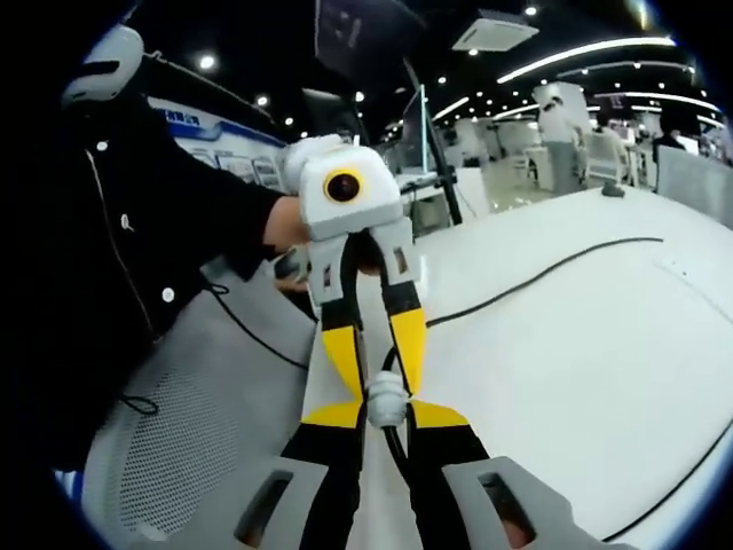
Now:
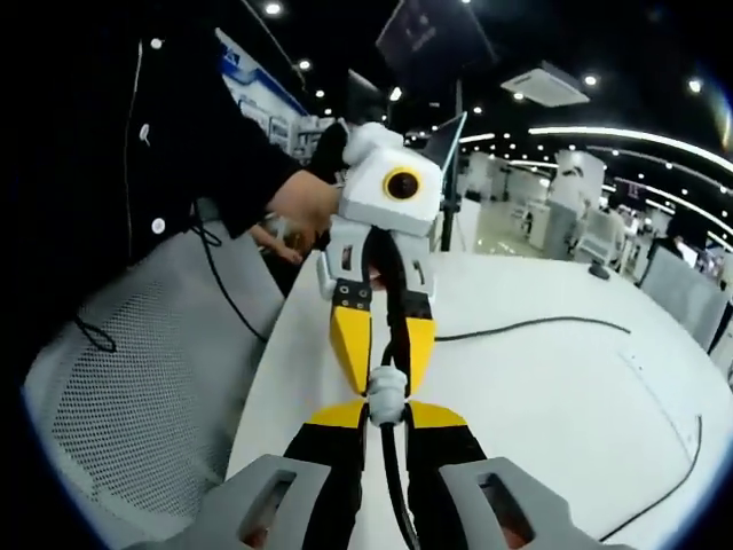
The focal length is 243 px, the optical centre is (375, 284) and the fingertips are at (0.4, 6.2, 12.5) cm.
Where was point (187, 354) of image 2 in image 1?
[236, 400]
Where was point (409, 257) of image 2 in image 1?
[390, 248]
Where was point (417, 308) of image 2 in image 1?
[402, 301]
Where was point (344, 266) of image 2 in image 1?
[326, 287]
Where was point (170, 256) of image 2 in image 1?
[192, 318]
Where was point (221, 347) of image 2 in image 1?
[266, 386]
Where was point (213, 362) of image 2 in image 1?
[263, 401]
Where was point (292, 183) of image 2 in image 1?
[278, 215]
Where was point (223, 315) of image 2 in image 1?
[259, 356]
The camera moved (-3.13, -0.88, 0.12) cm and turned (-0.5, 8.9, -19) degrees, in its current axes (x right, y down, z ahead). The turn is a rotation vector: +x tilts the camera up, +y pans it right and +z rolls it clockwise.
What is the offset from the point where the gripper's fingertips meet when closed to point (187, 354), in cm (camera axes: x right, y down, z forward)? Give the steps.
Same point in image 1: (236, 400)
Lens distortion: too large to triangulate
Depth by eye ≈ 18.0 cm
Right of the camera ≈ -18.6 cm
Down from the camera ≈ 7.0 cm
Offset = (right, down, depth) − fingertips = (-18.6, 7.0, 18.0) − (0.4, 6.2, 12.5) = (-19.0, 0.8, 5.5) cm
Is that point where the fingertips would close? no
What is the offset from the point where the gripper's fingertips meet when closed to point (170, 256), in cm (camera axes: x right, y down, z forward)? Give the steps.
Same point in image 1: (192, 318)
Lens distortion: too large to triangulate
Depth by eye ≈ 19.3 cm
Right of the camera ≈ -22.4 cm
Down from the camera ≈ -3.1 cm
Offset = (right, down, depth) − fingertips = (-22.4, -3.1, 19.3) − (0.4, 6.2, 12.5) = (-22.8, -9.3, 6.8) cm
Is that point where the fingertips would close? no
